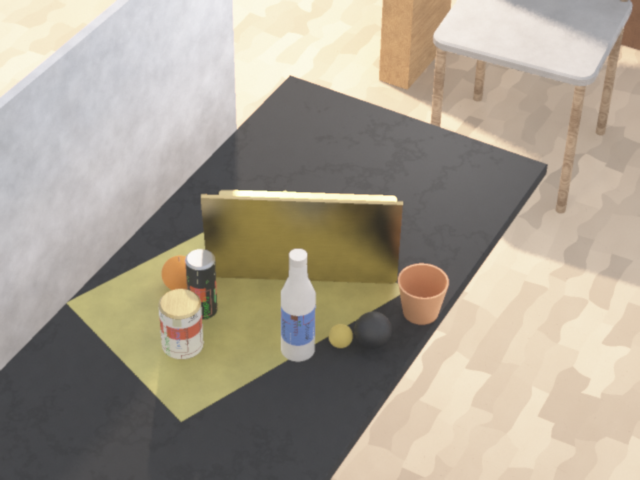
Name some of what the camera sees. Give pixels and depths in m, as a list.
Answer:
- can (181, 324): 2.598 m
- bottle (298, 310): 2.576 m

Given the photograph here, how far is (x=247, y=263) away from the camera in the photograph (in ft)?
9.120

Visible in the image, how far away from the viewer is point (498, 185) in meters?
3.026

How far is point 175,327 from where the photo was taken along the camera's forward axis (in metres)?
2.603

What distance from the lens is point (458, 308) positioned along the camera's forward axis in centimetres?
383.5

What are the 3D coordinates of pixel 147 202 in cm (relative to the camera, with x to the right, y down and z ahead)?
(-37.2, -8.1, 323.6)

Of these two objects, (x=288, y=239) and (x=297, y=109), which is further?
(x=297, y=109)

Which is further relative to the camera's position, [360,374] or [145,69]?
[145,69]

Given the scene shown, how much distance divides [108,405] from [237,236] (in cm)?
38.7

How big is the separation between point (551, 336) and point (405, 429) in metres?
0.489

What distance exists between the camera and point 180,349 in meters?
2.640

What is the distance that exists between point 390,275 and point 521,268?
1.225 metres

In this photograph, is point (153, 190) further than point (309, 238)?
Yes

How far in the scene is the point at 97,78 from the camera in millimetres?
2881

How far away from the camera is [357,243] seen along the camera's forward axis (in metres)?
2.722

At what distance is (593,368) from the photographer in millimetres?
3687

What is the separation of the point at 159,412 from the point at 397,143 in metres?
0.861

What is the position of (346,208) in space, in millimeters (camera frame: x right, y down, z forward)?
(47, -56, 2649)
